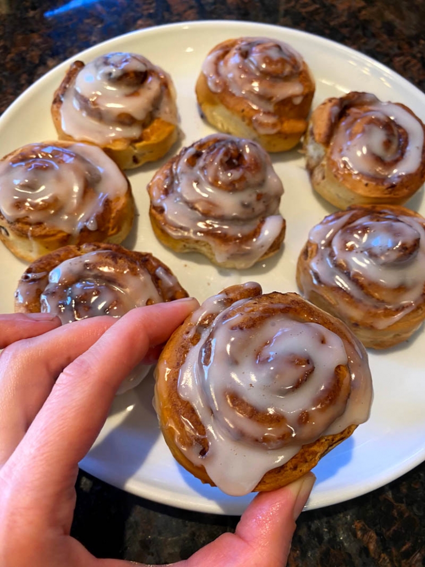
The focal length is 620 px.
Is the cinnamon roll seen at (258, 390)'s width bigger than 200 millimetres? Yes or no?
no
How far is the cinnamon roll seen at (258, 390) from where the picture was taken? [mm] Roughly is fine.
191 millimetres or so.
